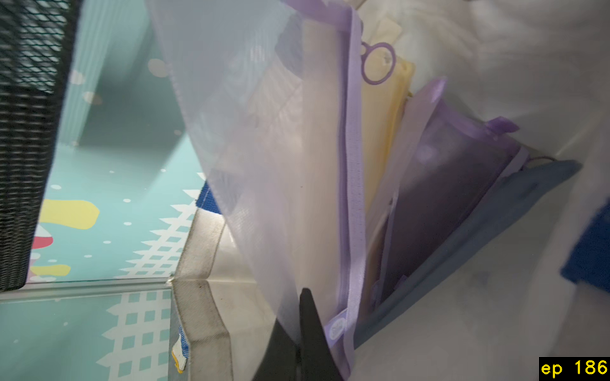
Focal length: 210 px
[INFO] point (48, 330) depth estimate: 21.7 in
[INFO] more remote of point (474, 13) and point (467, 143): point (467, 143)
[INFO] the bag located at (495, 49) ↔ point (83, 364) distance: 38.2 in
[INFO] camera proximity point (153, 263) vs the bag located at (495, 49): the bag located at (495, 49)
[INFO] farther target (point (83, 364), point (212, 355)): point (83, 364)
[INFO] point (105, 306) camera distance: 25.7 in
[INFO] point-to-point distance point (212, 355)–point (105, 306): 30.5 in
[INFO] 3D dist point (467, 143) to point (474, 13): 5.3 in
